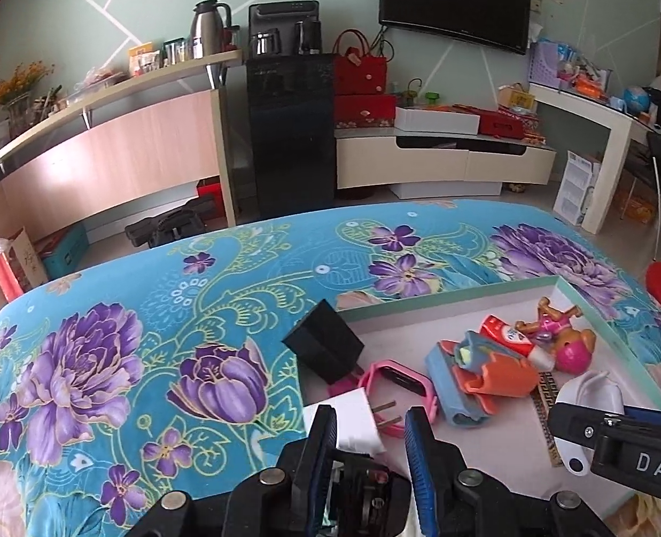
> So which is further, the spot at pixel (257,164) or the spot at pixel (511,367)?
spot at pixel (257,164)
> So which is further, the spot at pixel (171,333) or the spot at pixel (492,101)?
spot at pixel (492,101)
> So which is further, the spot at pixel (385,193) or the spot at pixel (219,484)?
spot at pixel (385,193)
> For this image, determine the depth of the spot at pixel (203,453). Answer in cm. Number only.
19.9
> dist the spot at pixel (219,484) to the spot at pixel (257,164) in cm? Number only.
121.6
